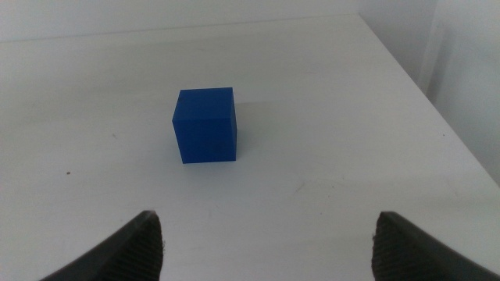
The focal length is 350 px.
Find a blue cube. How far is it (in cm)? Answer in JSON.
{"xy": [204, 120], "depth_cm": 30.2}
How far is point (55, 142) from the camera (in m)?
0.373
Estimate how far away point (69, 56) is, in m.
0.545
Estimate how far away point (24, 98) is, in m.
0.450
